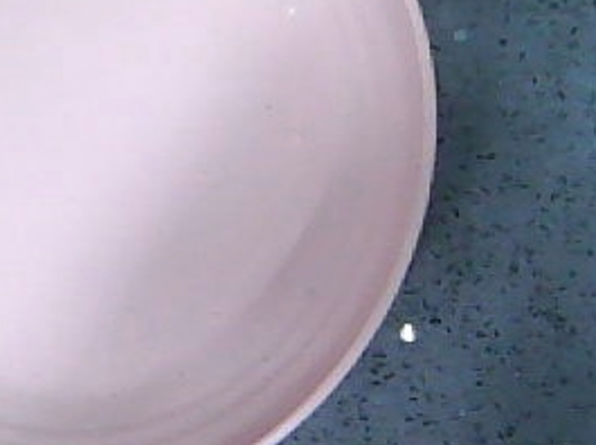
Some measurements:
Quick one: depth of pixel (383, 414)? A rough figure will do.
29 cm
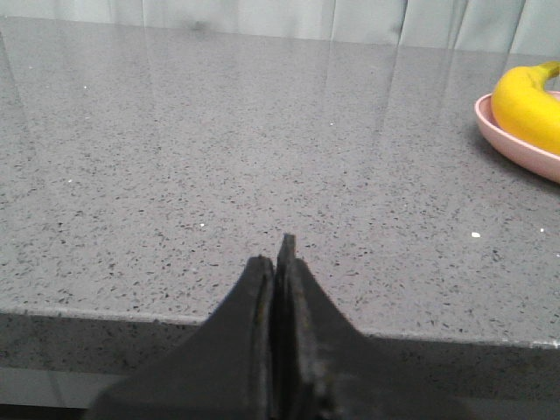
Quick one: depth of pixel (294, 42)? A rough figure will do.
71 cm
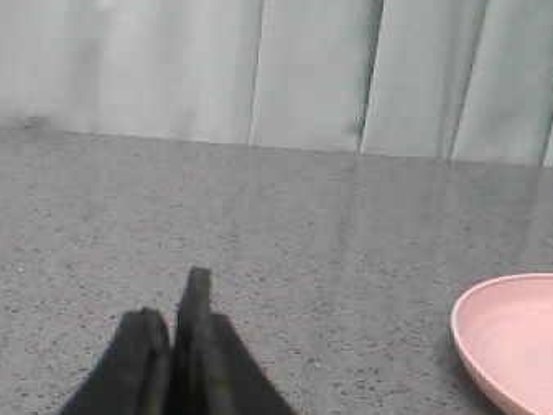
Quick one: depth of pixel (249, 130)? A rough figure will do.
83 cm
